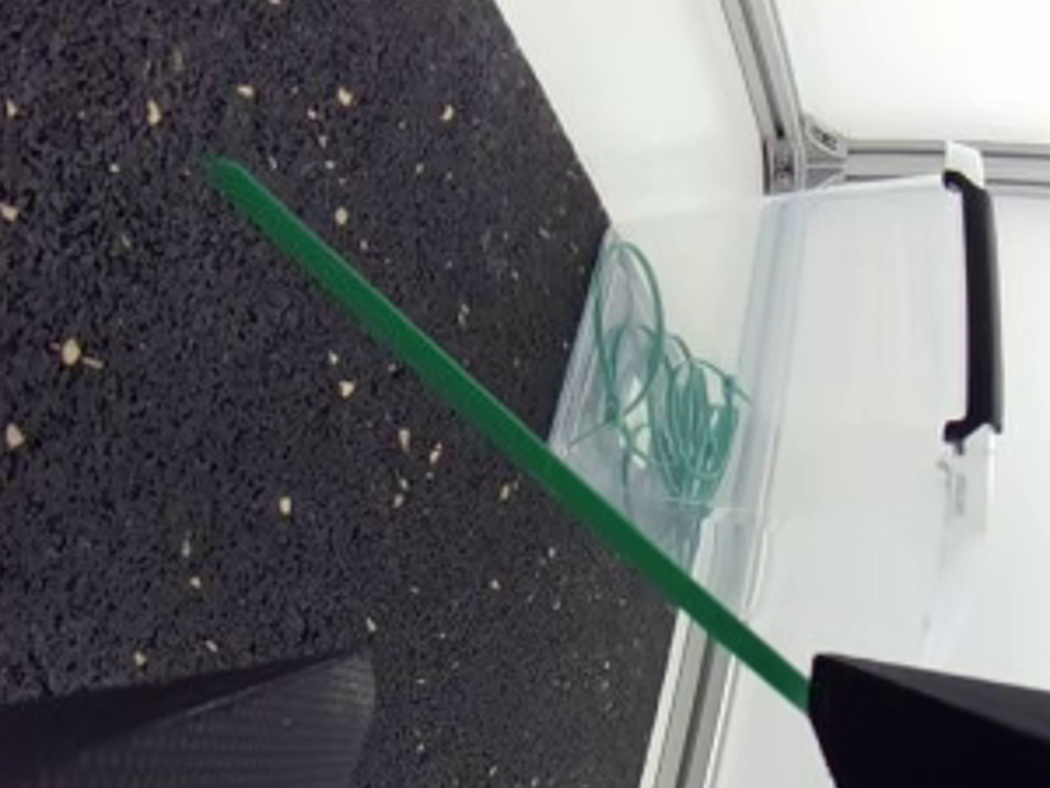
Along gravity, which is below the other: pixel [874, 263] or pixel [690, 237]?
pixel [690, 237]
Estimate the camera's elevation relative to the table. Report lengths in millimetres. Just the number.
155
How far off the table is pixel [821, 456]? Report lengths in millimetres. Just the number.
120
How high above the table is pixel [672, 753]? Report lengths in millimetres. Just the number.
0
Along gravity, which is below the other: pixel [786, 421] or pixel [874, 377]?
pixel [786, 421]
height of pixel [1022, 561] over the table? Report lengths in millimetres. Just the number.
251
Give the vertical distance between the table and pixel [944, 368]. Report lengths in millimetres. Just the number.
164
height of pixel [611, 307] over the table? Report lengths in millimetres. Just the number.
18
